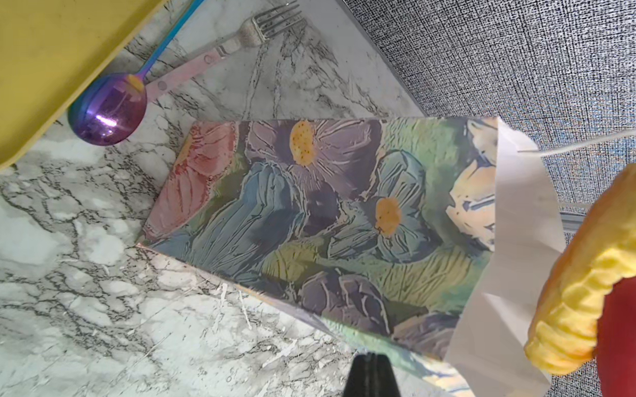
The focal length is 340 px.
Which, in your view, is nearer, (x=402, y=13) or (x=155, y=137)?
(x=155, y=137)

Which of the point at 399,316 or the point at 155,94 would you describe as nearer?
the point at 399,316

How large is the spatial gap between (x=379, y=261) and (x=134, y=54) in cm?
25.5

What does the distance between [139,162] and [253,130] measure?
0.111 meters

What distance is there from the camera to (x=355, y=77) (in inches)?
18.03

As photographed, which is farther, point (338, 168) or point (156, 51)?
point (156, 51)

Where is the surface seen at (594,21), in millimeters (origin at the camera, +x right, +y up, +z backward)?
(327, 197, -351)

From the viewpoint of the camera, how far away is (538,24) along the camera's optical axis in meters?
0.386

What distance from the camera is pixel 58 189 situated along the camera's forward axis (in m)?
0.262

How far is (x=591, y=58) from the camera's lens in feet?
1.296

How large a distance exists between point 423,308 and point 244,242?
11.4 cm

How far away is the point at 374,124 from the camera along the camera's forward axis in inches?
6.61

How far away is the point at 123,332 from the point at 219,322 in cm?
8.1

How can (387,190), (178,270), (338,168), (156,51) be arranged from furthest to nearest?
(178,270), (156,51), (338,168), (387,190)

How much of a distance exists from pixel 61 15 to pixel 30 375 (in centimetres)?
22.8

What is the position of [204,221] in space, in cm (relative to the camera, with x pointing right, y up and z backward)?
(-7.4, -1.4, -24.3)

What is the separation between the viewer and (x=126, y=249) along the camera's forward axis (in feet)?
0.964

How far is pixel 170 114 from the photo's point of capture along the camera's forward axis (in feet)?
0.998

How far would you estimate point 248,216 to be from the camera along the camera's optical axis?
21.2cm

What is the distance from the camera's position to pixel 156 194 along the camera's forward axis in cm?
30.4

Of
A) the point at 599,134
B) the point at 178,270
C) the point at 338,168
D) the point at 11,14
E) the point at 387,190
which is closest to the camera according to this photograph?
the point at 387,190

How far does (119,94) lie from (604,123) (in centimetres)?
64.3

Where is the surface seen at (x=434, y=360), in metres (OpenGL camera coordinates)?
(0.039, -0.050, -0.111)
